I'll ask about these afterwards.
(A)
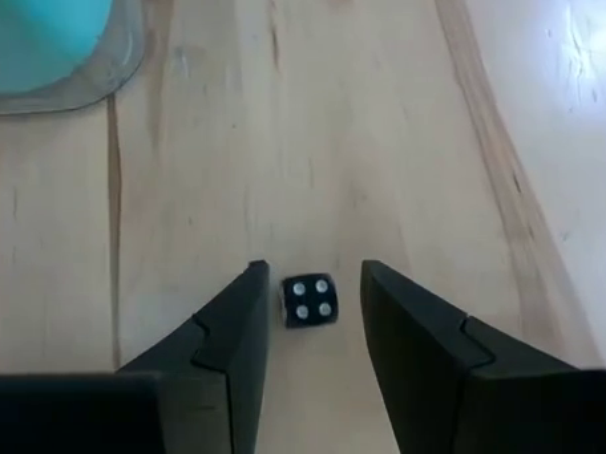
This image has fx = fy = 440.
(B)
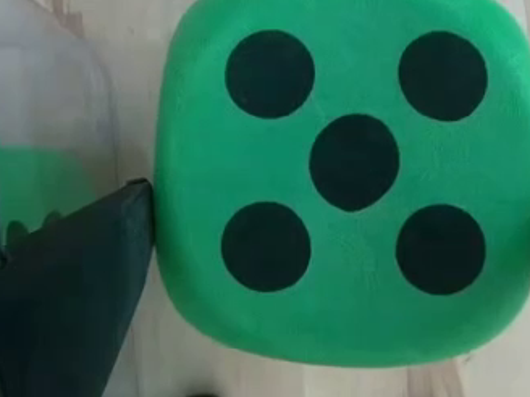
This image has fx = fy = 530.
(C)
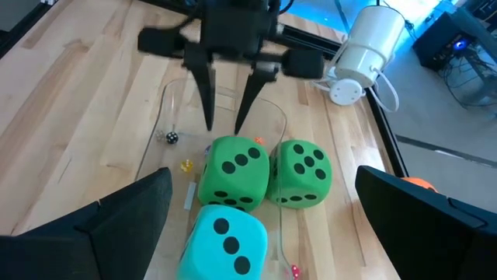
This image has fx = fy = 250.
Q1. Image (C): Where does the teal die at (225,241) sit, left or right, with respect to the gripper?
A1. left

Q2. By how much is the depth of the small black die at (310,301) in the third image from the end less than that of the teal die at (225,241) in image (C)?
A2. 145 mm

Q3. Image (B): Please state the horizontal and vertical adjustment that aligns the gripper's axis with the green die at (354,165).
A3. left: 2 mm and up: 13 mm

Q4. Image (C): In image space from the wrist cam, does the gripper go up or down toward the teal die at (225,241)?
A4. down

